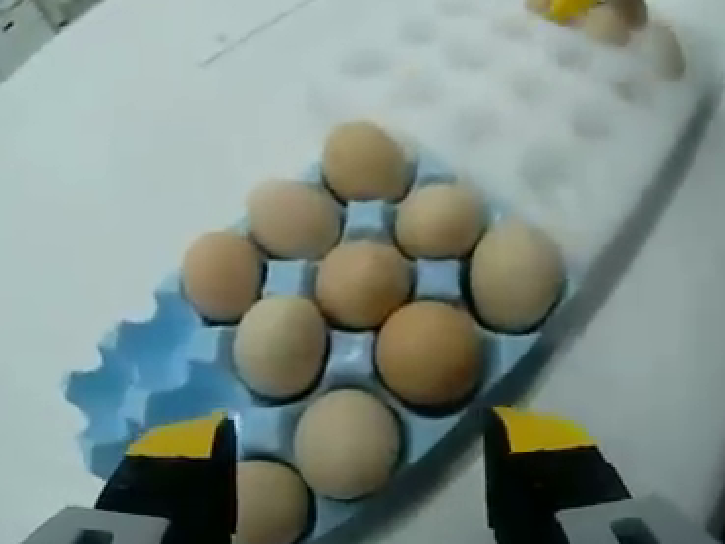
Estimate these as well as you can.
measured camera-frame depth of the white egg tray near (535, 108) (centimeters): 22.1
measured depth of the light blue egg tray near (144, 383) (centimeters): 18.1
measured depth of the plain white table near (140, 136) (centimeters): 33.3
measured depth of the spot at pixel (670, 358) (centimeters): 16.7
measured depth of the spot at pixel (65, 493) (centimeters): 18.8
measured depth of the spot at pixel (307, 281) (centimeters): 18.4
